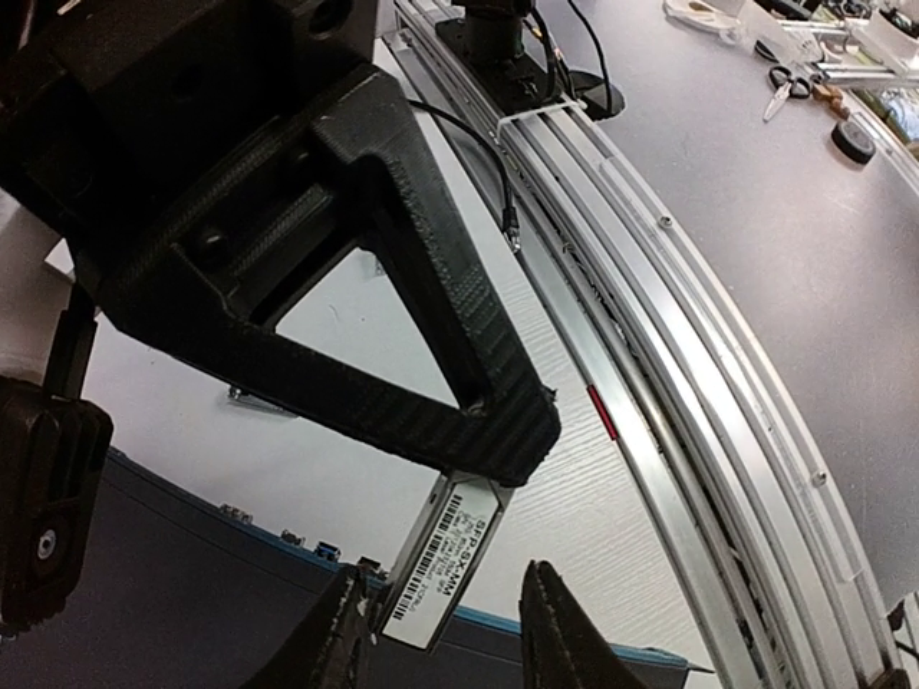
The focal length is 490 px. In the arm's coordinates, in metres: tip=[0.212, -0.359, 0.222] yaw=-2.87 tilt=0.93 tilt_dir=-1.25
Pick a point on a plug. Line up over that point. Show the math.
Plug: pixel (445, 564)
Where the gripper would land: (444, 589)
Gap right in the picture ≈ 0.001 m
Gap up in the picture ≈ 0.005 m
Picture right, in the arm's axes = (cos(yaw), sin(yaw)) = (cos(-2.87), sin(-2.87)) = (-0.963, -0.268)
Picture up, in the arm's axes = (-sin(yaw), cos(yaw)) = (0.268, -0.963)
Move = gap right × picture right + gap up × picture up = 0.001 × (-0.963, -0.268) + 0.005 × (0.268, -0.963) = (0.000, -0.005) m
Goal = tip + move = (0.212, -0.359) + (0.000, -0.005) = (0.212, -0.364) m
Length of the move = √(0.000² + (-0.005)²) = 0.005 m
Lined up before the move (within 0.02 m)? 0.005 < 0.02, so yes
